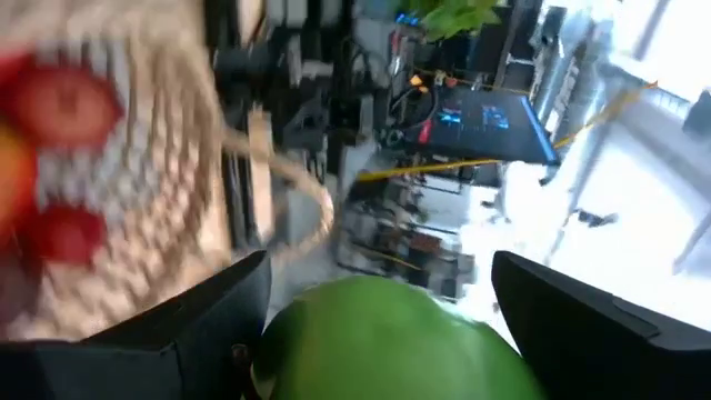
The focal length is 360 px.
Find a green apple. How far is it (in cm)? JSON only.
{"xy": [367, 340], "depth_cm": 7.4}
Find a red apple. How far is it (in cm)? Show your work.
Position in the image: (62, 107)
Edges: (63, 66), (63, 148)
Span in pixels = 148 − 66 = 82 px
Physical span ≈ 6.3 cm
Depth = focal length × physical span / span in pixels = 360 × 6.3 / 82 = 27.7 cm
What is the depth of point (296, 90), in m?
0.407
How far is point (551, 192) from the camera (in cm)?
468.0
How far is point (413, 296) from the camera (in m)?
0.087
